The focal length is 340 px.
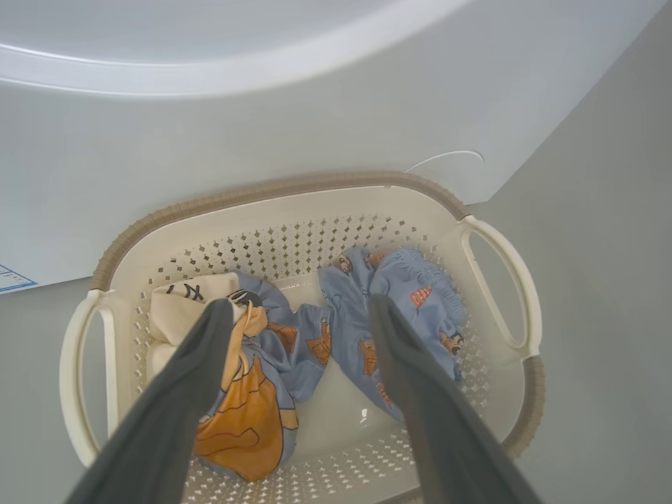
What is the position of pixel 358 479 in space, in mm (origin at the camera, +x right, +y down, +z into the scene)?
(15, 159, 246)

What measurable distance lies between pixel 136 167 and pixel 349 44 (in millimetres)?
149

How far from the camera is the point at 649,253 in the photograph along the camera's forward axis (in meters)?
0.441

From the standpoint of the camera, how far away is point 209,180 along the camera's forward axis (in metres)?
0.246

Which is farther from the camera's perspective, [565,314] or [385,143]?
[565,314]

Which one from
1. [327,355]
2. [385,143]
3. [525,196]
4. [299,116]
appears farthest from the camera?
[525,196]

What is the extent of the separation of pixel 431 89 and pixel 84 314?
26.1 cm

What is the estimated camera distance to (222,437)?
24.6cm

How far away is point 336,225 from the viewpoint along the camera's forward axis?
0.319 m

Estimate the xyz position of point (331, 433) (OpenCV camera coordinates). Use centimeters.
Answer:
(-0.4, 16.1, 31.1)

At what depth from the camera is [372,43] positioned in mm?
187

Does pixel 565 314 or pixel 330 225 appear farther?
pixel 565 314

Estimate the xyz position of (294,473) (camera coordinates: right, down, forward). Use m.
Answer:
(-0.033, 0.179, 0.280)

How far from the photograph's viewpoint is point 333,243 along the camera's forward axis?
13.49 inches

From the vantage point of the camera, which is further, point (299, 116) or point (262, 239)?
point (262, 239)

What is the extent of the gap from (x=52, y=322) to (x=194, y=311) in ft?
0.621

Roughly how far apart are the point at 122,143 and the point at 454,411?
21.3 cm

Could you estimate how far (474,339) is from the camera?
11.11 inches

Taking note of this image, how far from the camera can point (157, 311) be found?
241mm

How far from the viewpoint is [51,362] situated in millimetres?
308

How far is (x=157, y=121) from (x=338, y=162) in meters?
0.132

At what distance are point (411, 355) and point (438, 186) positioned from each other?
8.67 inches

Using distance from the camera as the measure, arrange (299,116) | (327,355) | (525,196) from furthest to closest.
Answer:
(525,196), (327,355), (299,116)
